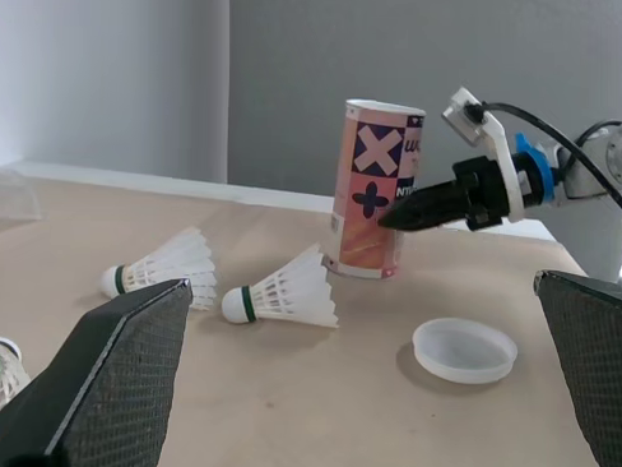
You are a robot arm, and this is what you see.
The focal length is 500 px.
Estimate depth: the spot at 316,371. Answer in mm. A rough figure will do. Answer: 302 mm
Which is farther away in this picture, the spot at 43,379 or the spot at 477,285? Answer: the spot at 477,285
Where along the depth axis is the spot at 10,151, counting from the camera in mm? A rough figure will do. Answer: 724 mm
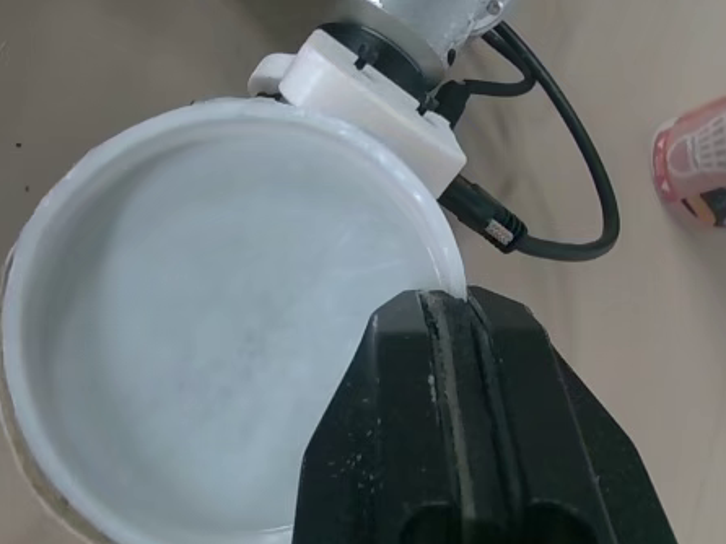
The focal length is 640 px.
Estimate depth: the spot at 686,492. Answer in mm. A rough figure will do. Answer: 297 mm
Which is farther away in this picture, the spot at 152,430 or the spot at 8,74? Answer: the spot at 8,74
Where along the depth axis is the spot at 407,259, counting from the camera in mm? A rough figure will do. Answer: 102 mm
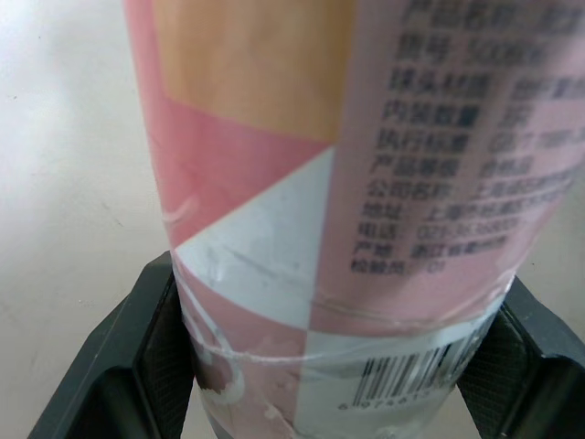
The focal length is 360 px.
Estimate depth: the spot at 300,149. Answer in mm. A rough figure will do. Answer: 46 mm
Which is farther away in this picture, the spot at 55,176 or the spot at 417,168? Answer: the spot at 55,176
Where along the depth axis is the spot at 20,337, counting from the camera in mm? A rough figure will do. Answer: 107 mm
